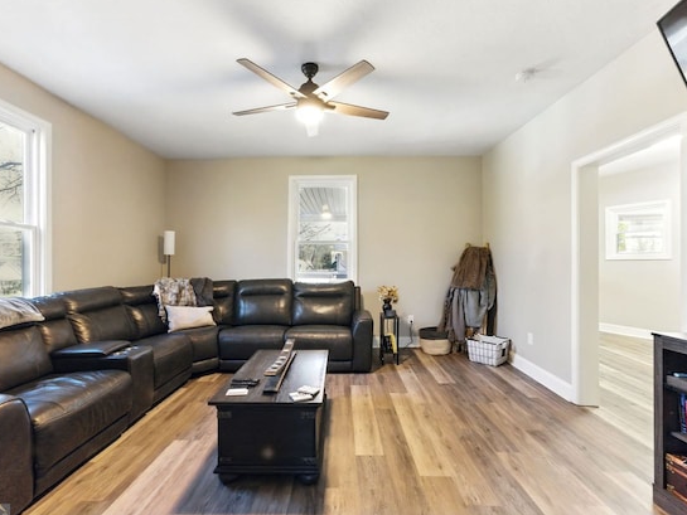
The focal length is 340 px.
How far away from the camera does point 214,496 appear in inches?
67.2

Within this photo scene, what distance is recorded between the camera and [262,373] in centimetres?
226

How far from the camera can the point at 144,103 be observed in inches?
123

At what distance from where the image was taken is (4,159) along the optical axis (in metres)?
2.61

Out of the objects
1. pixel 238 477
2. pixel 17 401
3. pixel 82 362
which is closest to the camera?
pixel 17 401

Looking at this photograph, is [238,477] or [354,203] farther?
[354,203]

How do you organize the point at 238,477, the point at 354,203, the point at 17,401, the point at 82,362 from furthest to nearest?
the point at 354,203
the point at 82,362
the point at 238,477
the point at 17,401

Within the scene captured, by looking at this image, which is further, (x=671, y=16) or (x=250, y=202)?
(x=250, y=202)

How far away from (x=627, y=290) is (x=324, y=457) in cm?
590

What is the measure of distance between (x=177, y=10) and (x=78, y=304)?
2.38 metres

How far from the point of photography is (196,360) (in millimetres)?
3468

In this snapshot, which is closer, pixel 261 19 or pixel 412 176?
pixel 261 19

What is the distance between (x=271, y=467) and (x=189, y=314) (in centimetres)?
244

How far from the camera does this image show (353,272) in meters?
4.86

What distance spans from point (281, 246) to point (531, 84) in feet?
11.1

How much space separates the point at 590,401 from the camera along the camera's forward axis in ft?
9.35

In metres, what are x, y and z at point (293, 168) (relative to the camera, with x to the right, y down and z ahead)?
(-0.73, -1.28, 4.86)

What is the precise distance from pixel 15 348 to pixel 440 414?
2.98m

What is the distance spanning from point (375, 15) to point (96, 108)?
2.83 metres

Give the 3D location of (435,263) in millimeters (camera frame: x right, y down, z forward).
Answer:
(1295, 90, 4868)

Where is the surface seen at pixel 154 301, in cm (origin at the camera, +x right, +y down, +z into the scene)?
(-214, 50, 378)

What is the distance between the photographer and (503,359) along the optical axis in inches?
158

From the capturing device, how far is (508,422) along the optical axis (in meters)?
2.56
